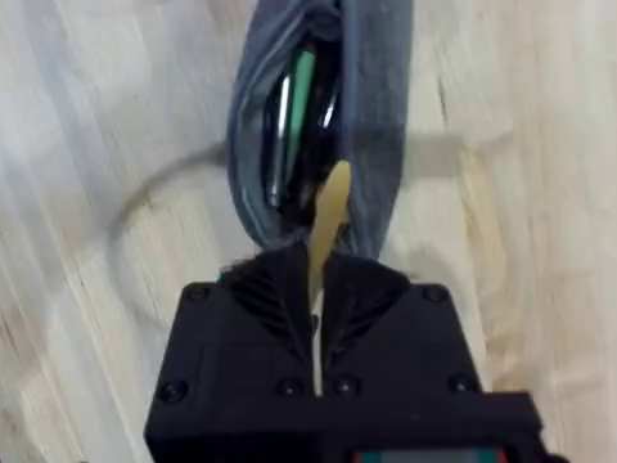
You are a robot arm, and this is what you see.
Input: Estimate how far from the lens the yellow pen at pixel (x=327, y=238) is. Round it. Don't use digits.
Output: Twenty centimetres.
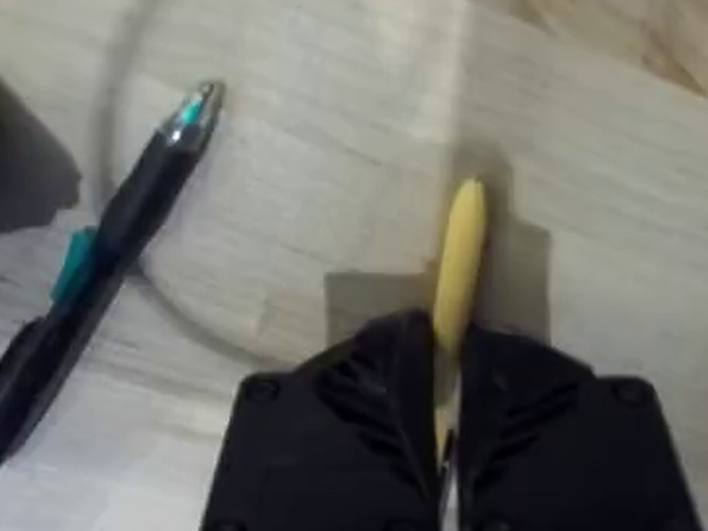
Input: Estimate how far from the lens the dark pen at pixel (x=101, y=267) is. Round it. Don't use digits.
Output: Twenty centimetres.
